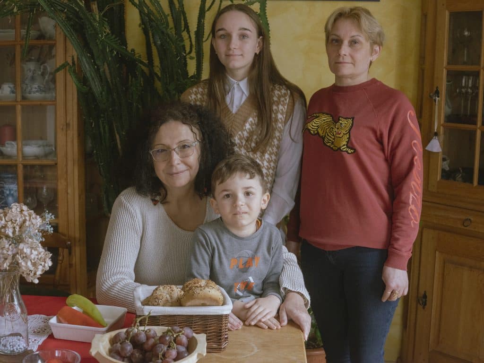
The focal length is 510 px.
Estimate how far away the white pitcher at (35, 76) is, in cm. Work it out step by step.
Edge pixels: (34, 61), (34, 96)
Real span ≈ 19.8 cm
Apparent span = 96 - 61 = 35 px
Distance = focal length * real span / apparent span = 510 * 19.8 / 35 = 288.5 cm
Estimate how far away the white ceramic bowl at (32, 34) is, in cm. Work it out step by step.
Edge pixels: (21, 34), (39, 34)
Real span ≈ 10.5 cm
Apparent span = 39 - 21 = 18 px
Distance = focal length * real span / apparent span = 510 * 10.5 / 18 = 297.5 cm
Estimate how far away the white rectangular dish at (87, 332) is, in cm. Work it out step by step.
Edge pixels: (51, 331), (126, 312)
Real span ≈ 18.9 cm
Apparent span = sqrt((126 - 51)^2 + (331 - 312)^2) = 77 px
Distance = focal length * real span / apparent span = 510 * 18.9 / 77 = 125.2 cm
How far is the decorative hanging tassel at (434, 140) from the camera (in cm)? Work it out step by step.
Edge pixels: (436, 86), (435, 152)
Real span ≈ 34.1 cm
Apparent span = sqrt((436 - 435)^2 + (152 - 86)^2) = 66 px
Distance = focal length * real span / apparent span = 510 * 34.1 / 66 = 263.5 cm
